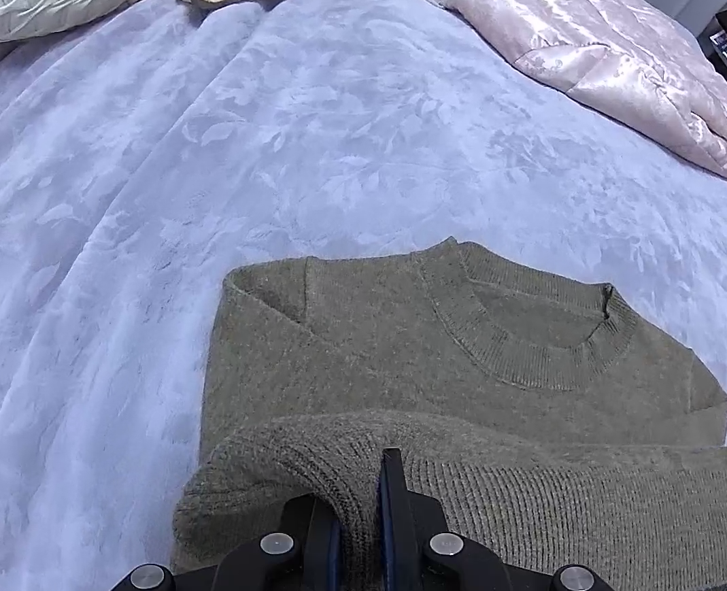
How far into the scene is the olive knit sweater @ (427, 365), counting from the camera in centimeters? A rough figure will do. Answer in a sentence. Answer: Relative to the camera, the olive knit sweater @ (427, 365) sits at a depth of 25 cm.
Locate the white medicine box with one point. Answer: I don't see any white medicine box in this image.
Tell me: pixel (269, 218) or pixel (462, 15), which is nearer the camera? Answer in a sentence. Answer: Out of pixel (269, 218) and pixel (462, 15), closest to the camera is pixel (269, 218).
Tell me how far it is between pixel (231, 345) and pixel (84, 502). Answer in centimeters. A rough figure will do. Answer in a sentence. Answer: The real-world distance between pixel (231, 345) and pixel (84, 502) is approximately 13 cm.
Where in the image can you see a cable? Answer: I don't see any cable in this image.
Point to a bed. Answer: (86, 228)
